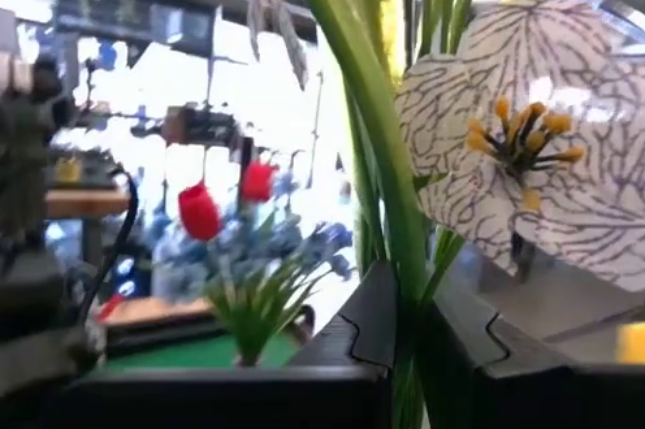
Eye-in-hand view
the red tulip seen at (198, 208) broader than 6 cm
Yes or no? No
For this image, determine the depth of the red tulip seen at (198, 208). Tell me briefly. 37.8 cm, roughly.
What is the longest measurement of the red tulip seen at (198, 208)? Tell me briefly. Around 5.0 cm, longest side.
